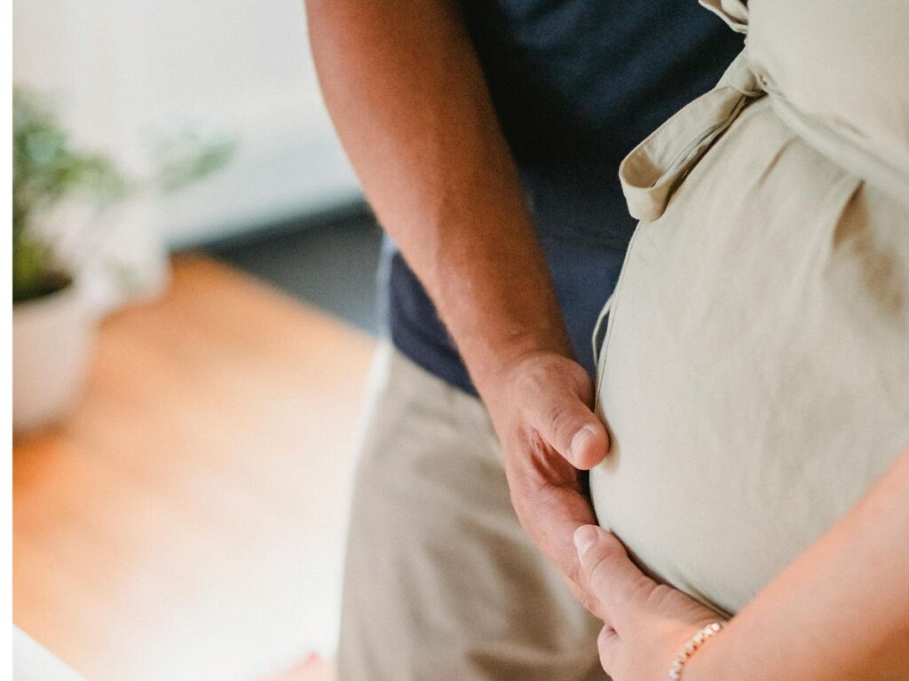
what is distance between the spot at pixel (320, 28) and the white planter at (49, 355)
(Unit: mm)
799
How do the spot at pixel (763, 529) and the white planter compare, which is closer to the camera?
spot at pixel (763, 529)
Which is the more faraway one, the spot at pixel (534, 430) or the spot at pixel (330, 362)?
spot at pixel (330, 362)
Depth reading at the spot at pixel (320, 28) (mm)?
989
